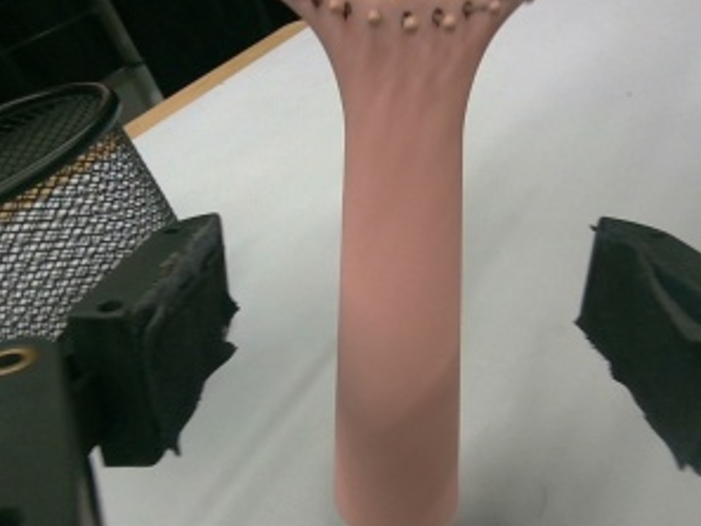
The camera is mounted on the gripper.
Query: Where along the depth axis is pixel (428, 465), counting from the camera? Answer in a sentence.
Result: Pixel (428, 465) lies at roughly 10 cm from the camera.
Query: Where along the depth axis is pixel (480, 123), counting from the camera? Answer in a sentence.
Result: Pixel (480, 123) lies at roughly 29 cm from the camera.
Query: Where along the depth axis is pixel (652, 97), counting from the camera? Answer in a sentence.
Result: Pixel (652, 97) lies at roughly 26 cm from the camera.
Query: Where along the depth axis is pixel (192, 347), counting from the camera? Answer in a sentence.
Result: Pixel (192, 347) lies at roughly 9 cm from the camera.
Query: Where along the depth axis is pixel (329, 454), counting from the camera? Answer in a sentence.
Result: Pixel (329, 454) lies at roughly 16 cm from the camera.
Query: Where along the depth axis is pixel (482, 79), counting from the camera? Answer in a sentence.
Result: Pixel (482, 79) lies at roughly 33 cm from the camera.
